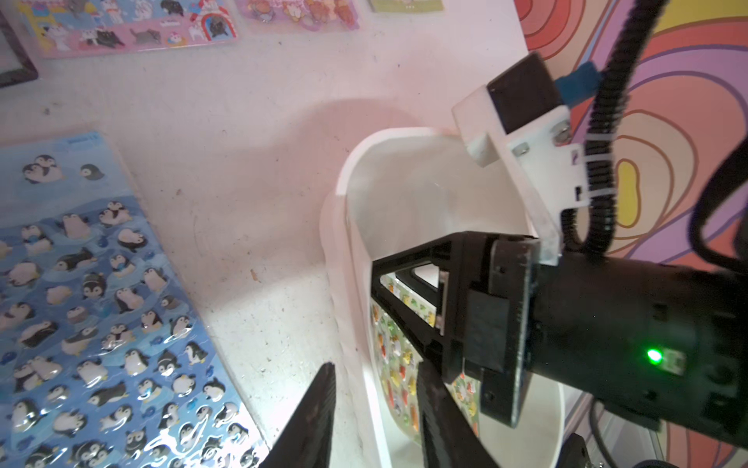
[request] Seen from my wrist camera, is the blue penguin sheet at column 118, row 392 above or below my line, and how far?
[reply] 3.7 cm down.
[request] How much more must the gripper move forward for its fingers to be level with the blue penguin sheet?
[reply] 1.9 cm.
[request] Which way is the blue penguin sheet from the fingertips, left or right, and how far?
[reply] 12.7 cm left.
